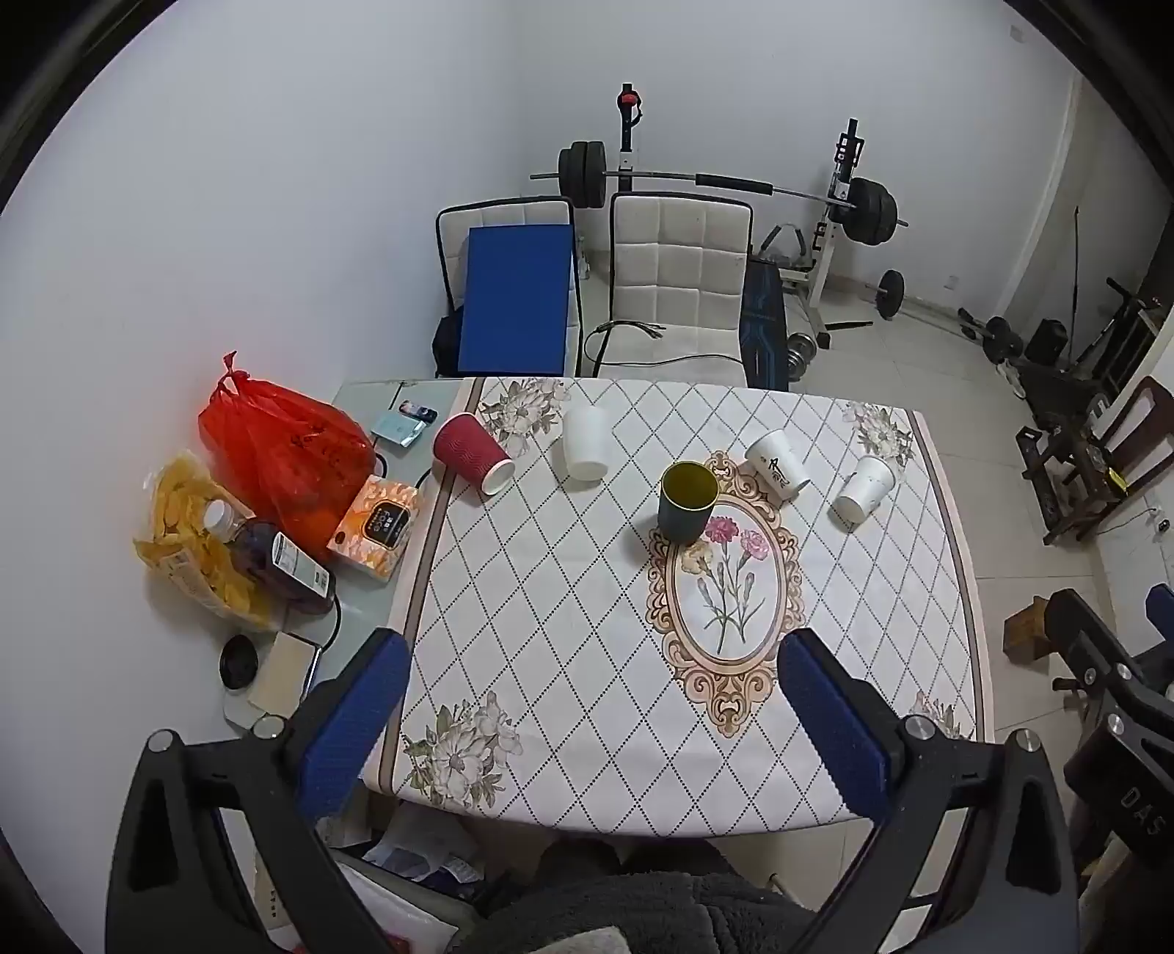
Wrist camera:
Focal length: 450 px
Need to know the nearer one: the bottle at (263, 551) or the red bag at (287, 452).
bottle
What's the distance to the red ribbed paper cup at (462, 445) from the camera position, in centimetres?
56.0
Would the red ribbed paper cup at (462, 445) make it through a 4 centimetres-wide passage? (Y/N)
N
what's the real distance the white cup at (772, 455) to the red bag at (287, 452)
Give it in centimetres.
63.0
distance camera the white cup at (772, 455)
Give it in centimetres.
55.9
